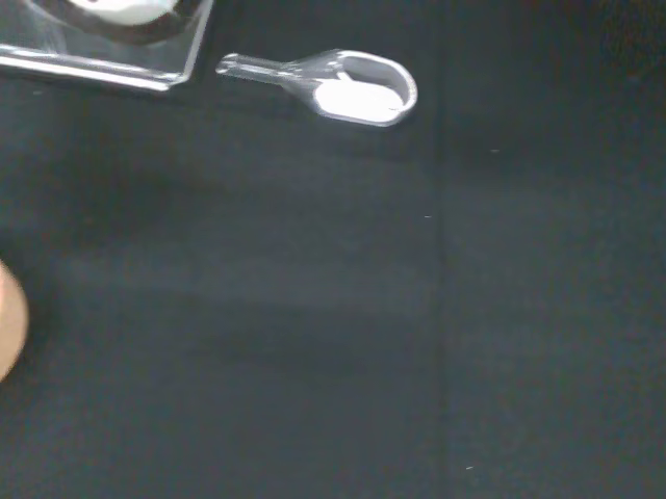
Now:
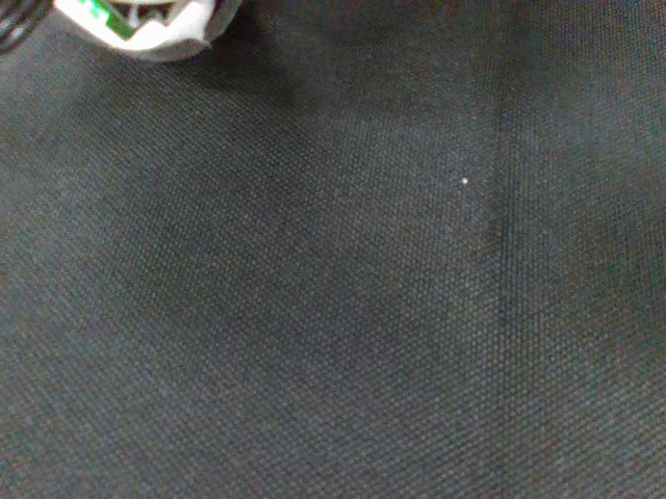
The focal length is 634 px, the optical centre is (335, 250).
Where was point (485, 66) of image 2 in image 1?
[433, 171]
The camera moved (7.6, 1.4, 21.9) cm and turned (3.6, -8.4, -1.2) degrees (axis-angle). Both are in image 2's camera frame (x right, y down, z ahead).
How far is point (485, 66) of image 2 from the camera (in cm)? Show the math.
Same point in image 1: (433, 171)
Lens distortion: small
Without the rotation = (433, 171) rotated by (-3.6, 8.4, 1.2) degrees = (532, 212)
Parallax in y = 212 − 66 = 146 px
Pixels from centre = 212 − 250 = -38 px
Depth = (focal length × move down − pixels from centre × move ahead) ÷ parallax = (634 × 1.4 − (-38) × 21.9) ÷ 146 = (887.6 − (-832.2)) ÷ 146 = 1719.8 ÷ 146 = 11.8 cm
